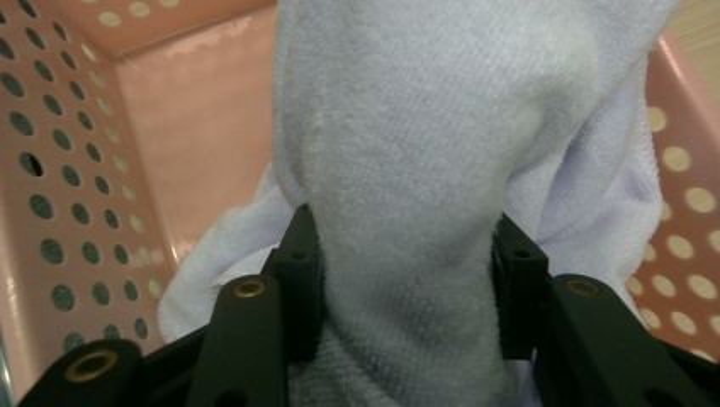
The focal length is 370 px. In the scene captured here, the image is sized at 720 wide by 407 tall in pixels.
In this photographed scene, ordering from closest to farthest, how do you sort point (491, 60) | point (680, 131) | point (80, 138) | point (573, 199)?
point (491, 60)
point (573, 199)
point (680, 131)
point (80, 138)

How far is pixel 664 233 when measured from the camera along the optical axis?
13.6 cm

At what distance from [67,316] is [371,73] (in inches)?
4.48

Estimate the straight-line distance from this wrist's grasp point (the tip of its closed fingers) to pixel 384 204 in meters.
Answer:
0.042

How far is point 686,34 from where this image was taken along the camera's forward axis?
210mm

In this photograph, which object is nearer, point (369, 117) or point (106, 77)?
point (369, 117)

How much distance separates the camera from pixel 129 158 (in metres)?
0.180

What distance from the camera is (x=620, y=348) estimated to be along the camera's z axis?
0.176 feet

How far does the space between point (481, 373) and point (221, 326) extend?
5.3 cm

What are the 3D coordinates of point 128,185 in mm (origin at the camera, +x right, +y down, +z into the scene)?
(-107, -8, 169)

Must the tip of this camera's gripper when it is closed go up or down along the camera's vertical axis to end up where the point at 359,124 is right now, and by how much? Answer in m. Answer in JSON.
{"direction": "up", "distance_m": 0.023}

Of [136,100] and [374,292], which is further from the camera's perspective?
[136,100]

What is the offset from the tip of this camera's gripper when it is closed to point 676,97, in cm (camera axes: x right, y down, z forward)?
(9.2, -4.2, 0.4)

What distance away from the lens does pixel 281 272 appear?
0.075 m

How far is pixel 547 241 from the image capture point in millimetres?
107

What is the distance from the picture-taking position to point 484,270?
0.078 meters

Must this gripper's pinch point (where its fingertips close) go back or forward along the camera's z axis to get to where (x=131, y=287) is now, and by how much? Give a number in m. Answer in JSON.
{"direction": "forward", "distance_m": 0.030}

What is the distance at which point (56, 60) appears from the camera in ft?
0.503

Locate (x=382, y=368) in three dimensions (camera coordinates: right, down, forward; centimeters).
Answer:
(0.5, 3.4, 7.6)

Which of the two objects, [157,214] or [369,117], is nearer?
[369,117]

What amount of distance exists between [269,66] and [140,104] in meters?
0.072

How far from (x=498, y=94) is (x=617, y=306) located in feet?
0.139

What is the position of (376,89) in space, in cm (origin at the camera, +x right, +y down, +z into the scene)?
(0.3, -2.2, 7.1)

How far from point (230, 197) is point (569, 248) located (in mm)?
152

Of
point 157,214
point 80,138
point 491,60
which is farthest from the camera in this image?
point 157,214

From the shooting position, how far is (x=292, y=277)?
0.244 feet

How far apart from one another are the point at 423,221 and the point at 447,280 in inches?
0.54
